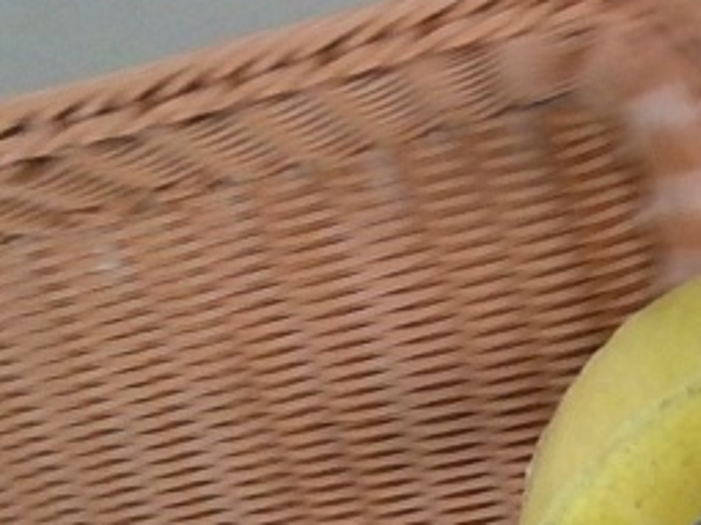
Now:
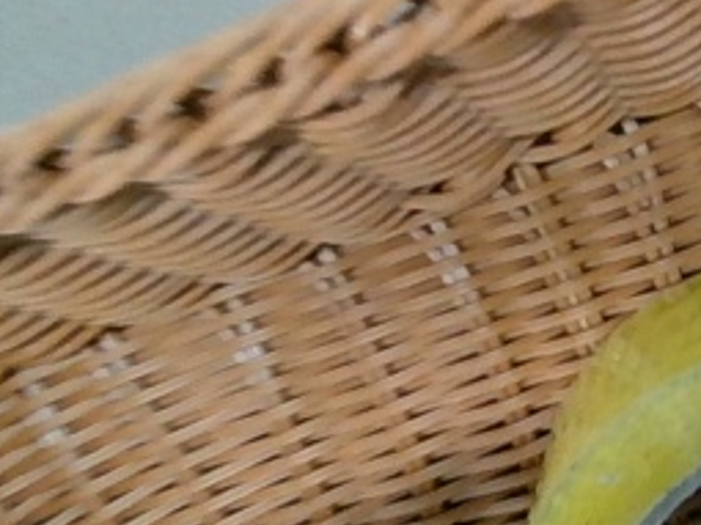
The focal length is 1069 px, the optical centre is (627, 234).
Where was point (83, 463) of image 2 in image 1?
out of view
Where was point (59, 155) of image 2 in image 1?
out of view
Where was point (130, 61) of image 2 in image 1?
out of view
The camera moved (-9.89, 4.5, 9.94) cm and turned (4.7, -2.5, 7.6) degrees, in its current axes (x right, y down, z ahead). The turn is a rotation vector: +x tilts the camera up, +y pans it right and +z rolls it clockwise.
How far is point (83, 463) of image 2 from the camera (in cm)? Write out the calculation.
Same point in image 1: out of view, so can't triangulate
Depth ≈ 22.0 cm
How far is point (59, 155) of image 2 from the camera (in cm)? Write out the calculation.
Same point in image 1: out of view, so can't triangulate
Depth ≈ 15.4 cm
